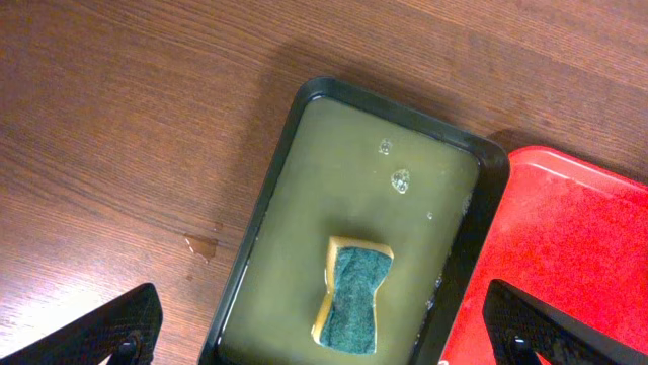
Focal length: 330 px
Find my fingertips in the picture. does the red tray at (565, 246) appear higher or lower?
Higher.

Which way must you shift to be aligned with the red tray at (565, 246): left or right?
right

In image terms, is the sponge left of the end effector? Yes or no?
No.

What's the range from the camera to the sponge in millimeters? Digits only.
277

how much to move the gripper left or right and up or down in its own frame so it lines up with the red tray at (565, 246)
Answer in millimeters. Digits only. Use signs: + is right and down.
[235, 123]

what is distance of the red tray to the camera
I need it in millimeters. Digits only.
317

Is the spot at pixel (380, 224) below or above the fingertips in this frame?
Above.

